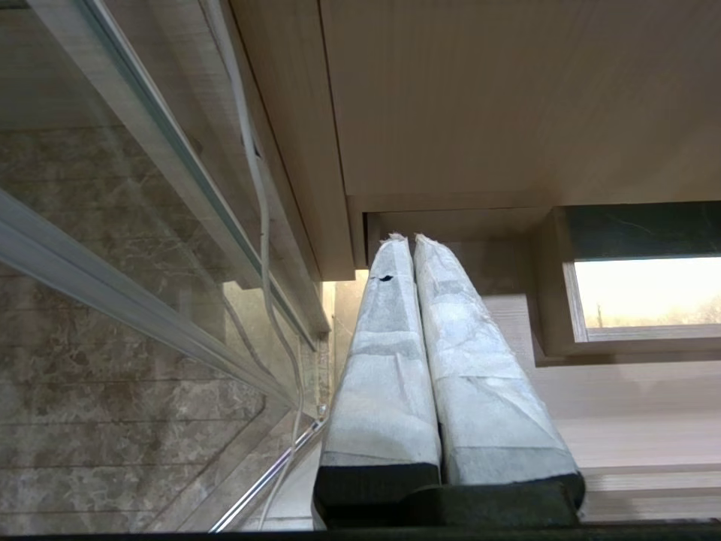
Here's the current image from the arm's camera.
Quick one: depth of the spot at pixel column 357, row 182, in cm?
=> 54.3 cm.
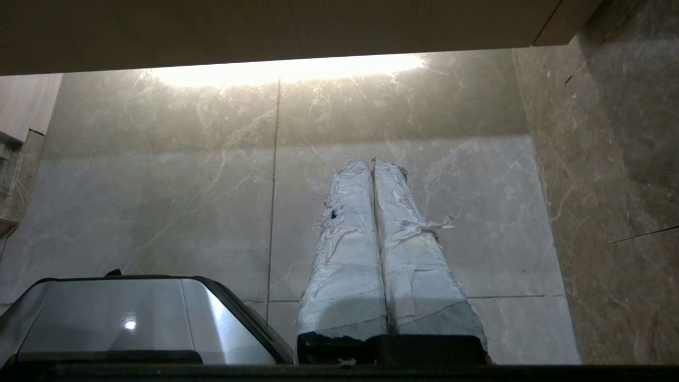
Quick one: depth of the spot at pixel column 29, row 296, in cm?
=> 44.1 cm.
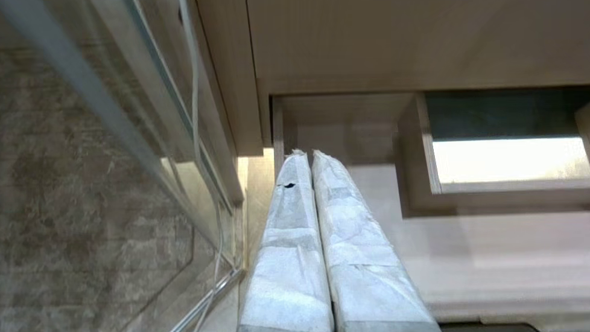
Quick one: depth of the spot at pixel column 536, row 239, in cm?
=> 76.3 cm.
